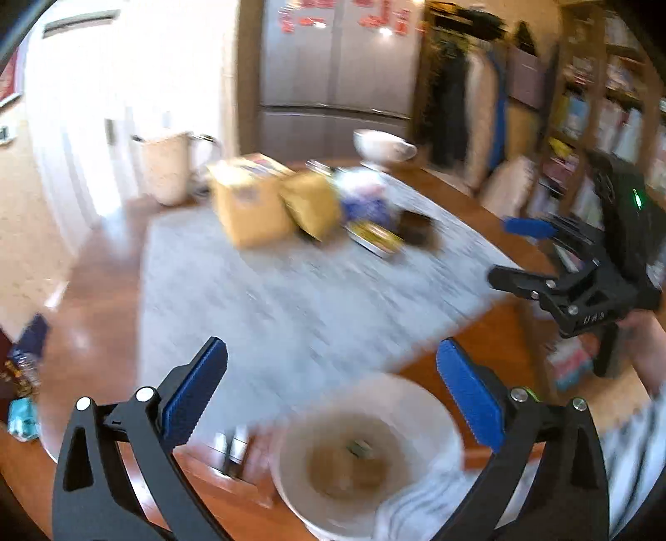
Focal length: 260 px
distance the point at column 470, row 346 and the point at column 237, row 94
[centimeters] 143.1 cm
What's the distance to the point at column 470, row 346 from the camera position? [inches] 7.5 in
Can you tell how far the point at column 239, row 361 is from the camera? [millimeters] 170 mm
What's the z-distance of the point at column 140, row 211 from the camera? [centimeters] 32.6 cm
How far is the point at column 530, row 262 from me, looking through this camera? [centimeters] 29.6 cm
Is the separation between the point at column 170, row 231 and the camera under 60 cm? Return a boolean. true
